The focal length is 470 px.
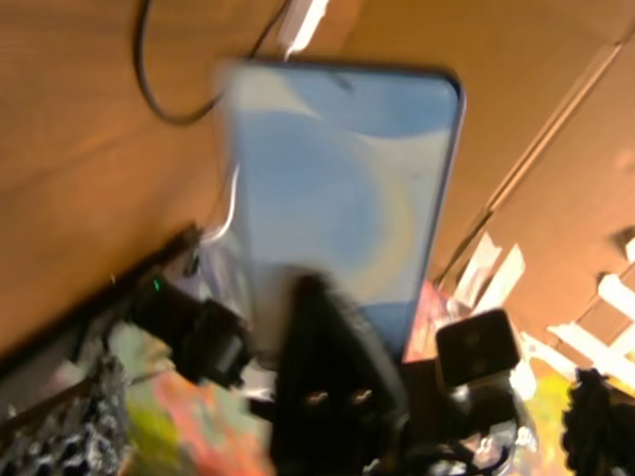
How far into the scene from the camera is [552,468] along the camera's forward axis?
1214 mm

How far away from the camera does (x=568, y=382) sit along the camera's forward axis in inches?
43.59

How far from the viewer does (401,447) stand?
0.225m

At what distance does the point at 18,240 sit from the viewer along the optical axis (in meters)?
0.337

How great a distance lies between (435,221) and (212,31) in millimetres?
327

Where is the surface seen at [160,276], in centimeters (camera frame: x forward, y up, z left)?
(57.5, -4.5, 18.4)

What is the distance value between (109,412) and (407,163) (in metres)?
0.111

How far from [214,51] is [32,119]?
7.91 inches

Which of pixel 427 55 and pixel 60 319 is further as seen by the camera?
pixel 427 55

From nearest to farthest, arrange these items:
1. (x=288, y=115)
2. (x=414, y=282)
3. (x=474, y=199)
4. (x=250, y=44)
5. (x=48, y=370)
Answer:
(x=288, y=115)
(x=414, y=282)
(x=48, y=370)
(x=250, y=44)
(x=474, y=199)

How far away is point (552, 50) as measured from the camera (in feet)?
2.748

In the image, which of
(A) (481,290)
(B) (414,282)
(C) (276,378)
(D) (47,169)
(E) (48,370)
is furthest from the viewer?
(A) (481,290)

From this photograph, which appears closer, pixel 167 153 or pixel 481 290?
pixel 167 153

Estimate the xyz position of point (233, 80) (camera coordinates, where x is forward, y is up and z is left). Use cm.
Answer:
(14.4, 4.7, 2.5)

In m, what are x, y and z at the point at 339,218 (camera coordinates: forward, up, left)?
(0.174, 0.007, -0.008)

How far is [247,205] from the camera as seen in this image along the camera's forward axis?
0.173 metres

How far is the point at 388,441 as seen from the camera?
22.3 centimetres

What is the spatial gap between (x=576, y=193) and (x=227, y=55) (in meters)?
0.774

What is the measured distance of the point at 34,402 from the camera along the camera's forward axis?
448 mm

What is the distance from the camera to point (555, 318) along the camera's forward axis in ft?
3.435

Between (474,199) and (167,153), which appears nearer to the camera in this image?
(167,153)

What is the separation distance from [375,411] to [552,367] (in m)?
1.062

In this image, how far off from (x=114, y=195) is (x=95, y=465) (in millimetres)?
372
